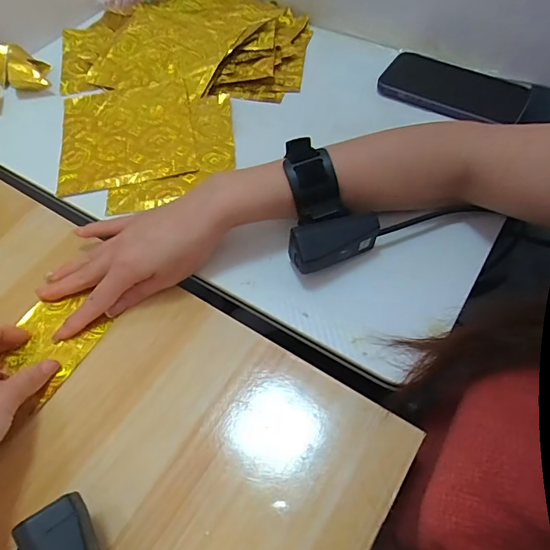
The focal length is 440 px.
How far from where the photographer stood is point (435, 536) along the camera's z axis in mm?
225

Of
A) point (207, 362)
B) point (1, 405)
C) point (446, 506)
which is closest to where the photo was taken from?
point (446, 506)

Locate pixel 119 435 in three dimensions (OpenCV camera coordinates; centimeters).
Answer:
(-10.8, 11.1, 30.5)

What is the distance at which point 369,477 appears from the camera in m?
0.28

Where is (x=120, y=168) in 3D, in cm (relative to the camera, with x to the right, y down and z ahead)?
(-15.2, -10.5, 43.3)

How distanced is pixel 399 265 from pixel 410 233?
33 millimetres

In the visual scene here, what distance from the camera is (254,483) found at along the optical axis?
28.3 cm

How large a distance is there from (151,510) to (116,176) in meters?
0.30

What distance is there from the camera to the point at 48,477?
0.955ft

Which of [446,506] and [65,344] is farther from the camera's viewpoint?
[65,344]

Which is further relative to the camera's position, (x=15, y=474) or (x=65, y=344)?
(x=65, y=344)

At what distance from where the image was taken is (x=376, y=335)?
0.32m

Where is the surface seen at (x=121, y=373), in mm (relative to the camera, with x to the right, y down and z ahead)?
(-115, 74, 329)

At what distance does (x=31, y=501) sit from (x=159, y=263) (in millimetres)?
176

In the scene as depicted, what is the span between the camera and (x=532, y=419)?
223 millimetres

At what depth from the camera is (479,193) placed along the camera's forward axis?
0.34 metres

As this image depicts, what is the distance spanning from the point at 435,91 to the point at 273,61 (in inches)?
7.28

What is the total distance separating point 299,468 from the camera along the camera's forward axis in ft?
0.94

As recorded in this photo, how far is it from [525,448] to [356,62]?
440mm

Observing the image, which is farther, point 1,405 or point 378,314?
point 378,314

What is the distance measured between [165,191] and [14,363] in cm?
19.3

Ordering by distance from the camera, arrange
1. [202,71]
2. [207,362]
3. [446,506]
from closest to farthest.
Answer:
[446,506] → [207,362] → [202,71]

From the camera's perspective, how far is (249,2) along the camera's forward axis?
1.797ft
